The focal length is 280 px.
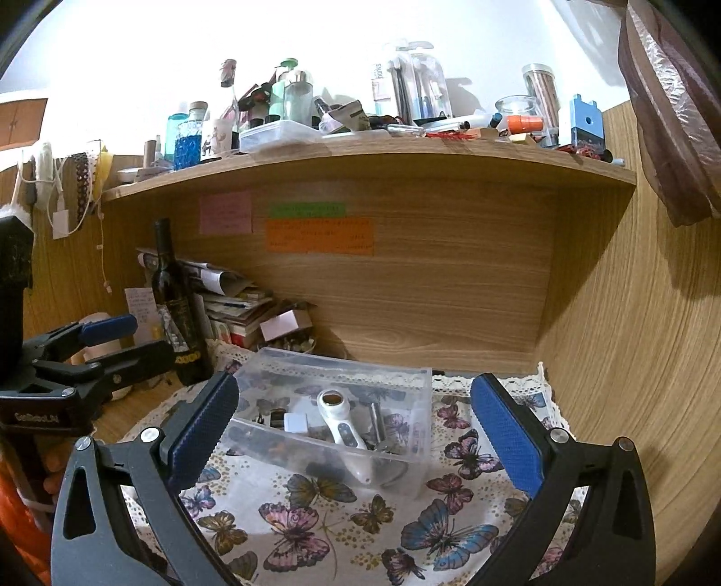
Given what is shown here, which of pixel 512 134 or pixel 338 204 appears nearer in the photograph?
pixel 512 134

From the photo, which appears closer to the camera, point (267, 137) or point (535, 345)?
point (267, 137)

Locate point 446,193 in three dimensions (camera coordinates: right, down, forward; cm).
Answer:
(14.6, -16.8, 40.3)

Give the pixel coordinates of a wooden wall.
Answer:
[631,338]

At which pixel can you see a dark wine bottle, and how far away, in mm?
(176, 307), 378 mm

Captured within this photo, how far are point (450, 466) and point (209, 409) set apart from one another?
303 millimetres

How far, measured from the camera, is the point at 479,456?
0.285m

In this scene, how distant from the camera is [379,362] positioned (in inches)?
20.76

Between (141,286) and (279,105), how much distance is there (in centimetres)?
43.8

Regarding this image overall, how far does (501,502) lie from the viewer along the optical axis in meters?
0.212

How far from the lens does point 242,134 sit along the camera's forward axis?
0.218 metres

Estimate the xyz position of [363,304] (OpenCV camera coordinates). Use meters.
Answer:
(0.017, 0.009, 0.499)

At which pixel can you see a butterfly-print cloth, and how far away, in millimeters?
(316, 532), 201 millimeters

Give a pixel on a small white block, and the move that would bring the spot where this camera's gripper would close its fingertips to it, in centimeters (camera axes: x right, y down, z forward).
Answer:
(295, 423), offset (-7.1, 11.2, 17.9)

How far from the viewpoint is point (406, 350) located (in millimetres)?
505

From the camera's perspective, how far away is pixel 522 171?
23.5 centimetres

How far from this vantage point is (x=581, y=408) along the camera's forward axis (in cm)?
24.2

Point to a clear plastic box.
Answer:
[419, 433]

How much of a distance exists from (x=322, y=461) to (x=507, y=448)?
0.753 ft

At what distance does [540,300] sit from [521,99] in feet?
1.087

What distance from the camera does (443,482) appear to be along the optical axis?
0.842 feet

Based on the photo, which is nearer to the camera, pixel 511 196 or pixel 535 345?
pixel 511 196
